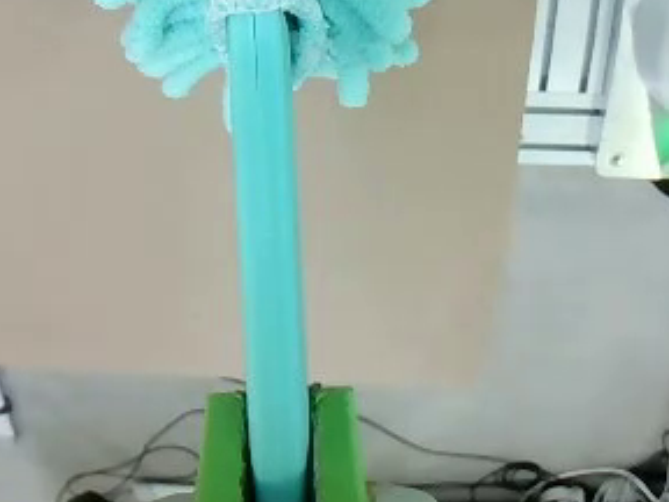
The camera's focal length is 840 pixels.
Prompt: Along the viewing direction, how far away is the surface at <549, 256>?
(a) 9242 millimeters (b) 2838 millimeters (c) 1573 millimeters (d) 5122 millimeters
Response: (c) 1573 millimeters

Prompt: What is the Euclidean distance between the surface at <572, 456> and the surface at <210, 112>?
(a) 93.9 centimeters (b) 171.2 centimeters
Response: (b) 171.2 centimeters

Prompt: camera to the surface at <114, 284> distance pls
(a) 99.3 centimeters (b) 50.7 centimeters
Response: (b) 50.7 centimeters

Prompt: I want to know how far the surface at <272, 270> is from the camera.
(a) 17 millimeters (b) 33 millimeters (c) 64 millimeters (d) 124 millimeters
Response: (d) 124 millimeters

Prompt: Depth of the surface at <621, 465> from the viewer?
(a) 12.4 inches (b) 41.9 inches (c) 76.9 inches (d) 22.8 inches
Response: (c) 76.9 inches

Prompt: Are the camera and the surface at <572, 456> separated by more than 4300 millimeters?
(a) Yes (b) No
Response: (b) No

